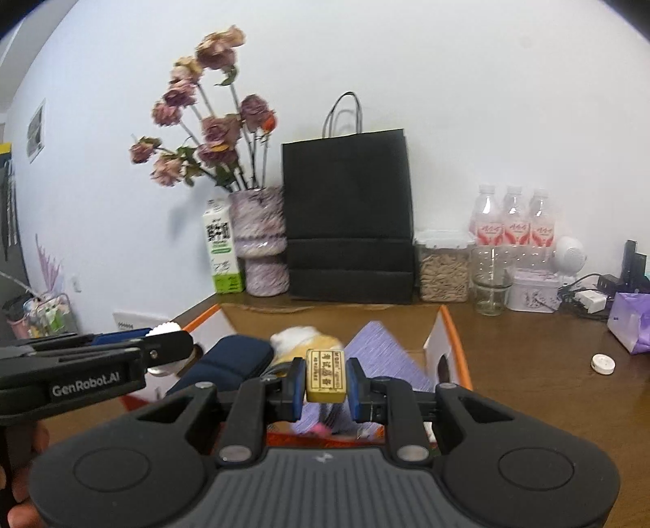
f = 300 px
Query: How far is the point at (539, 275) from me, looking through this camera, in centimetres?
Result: 47.4cm from the camera.
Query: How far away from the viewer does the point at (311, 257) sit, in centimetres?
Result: About 61.2cm.
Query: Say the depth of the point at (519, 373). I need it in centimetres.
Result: Maybe 32.2cm.
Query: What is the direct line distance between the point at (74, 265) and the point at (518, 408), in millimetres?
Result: Best guess: 1806mm.
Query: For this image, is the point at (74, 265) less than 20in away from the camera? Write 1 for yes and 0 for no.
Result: 0
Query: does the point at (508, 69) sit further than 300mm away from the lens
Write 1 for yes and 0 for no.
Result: 1
